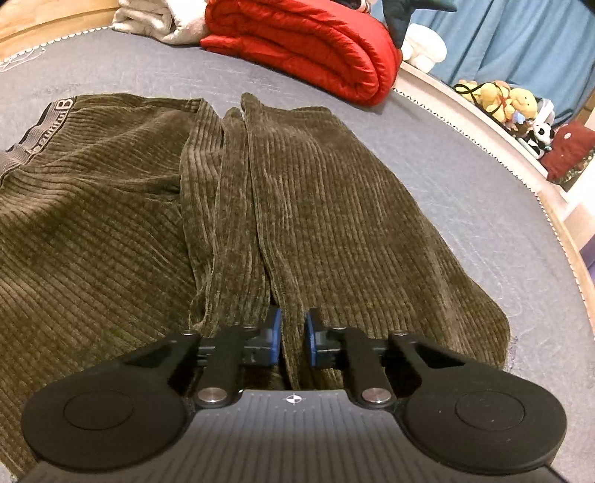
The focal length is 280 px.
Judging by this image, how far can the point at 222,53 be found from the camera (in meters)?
0.68

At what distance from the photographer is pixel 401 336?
0.284 feet

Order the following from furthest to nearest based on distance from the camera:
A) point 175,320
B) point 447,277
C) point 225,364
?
point 447,277, point 175,320, point 225,364

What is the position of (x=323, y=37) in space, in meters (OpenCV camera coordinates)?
(0.069, -0.536, 0.544)

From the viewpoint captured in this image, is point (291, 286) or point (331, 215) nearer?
point (291, 286)

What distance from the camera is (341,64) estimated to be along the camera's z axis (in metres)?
0.59

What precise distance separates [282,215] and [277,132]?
0.12 m

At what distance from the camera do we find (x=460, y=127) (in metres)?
0.96

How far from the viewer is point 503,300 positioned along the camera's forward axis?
1.012 ft

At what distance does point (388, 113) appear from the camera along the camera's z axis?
2.294 ft

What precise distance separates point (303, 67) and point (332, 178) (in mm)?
560

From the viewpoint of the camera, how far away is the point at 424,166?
1.656ft

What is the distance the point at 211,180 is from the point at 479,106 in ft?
4.54

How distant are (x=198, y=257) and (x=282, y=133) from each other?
0.592 feet

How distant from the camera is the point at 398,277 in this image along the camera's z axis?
0.734ft

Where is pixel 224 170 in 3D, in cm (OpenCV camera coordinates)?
(-6.3, -7.1, 23.2)

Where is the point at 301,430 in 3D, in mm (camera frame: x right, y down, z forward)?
(1, 37, 48)

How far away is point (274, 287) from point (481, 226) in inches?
17.40

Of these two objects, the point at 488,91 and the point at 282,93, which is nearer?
the point at 282,93

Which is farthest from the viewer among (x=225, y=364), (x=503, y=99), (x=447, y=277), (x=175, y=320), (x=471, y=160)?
(x=503, y=99)

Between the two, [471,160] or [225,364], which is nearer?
[225,364]

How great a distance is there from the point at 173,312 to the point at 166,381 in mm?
122

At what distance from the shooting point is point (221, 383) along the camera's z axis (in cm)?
6.1
